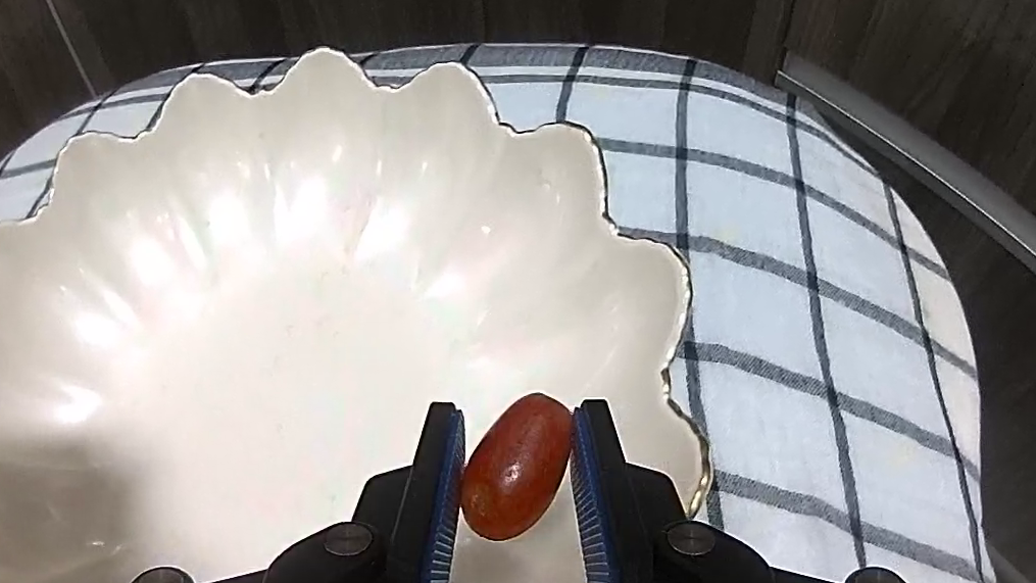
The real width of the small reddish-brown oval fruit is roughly 1.8 cm.
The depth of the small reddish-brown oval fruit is 10.9 cm.
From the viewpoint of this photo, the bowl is 25.9 cm away.
